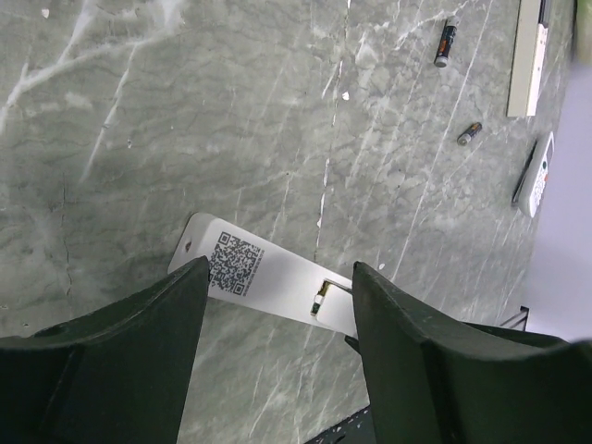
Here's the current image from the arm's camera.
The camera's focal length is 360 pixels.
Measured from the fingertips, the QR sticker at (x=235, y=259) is 3.8 centimeters away.
